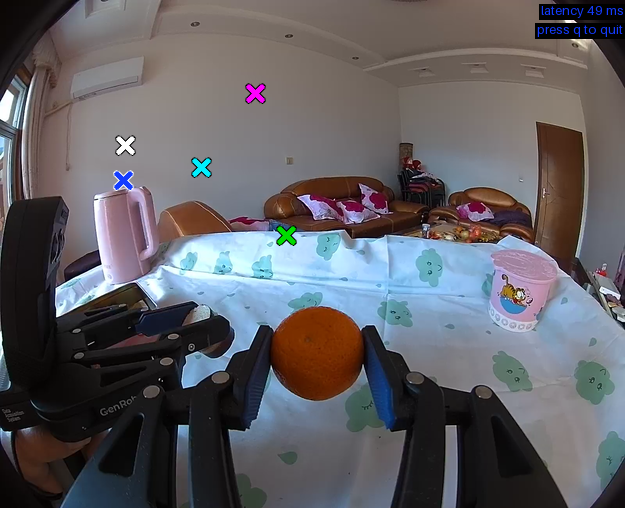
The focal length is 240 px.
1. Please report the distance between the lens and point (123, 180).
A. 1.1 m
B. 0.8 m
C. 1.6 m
C
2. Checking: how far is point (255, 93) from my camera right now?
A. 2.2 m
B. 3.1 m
A
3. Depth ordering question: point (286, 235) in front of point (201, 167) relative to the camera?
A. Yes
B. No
A
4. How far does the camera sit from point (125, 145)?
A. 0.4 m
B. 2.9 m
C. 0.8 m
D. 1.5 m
D
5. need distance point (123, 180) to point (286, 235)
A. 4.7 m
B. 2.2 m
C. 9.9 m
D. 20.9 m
B
